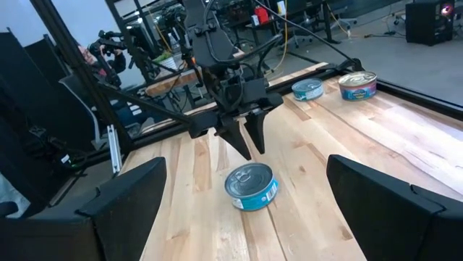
1. My hand camera: how far up or down to the can at (251,186) from my aim?
Should be 167 mm down.
2. Tell me how far into the scene the can at (251,186) sits, measured from the camera.
Around 386 mm.
